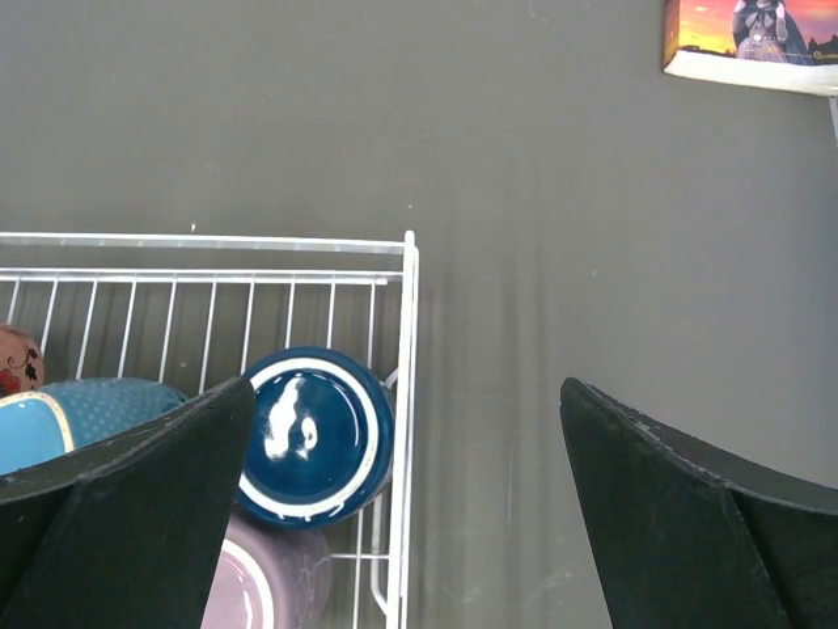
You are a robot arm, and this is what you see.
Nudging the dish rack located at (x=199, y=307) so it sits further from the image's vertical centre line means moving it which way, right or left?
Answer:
left
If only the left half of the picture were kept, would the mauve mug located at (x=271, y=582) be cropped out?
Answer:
no
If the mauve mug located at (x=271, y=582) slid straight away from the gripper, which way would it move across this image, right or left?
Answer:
left
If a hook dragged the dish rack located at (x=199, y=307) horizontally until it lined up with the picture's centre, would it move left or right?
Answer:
right
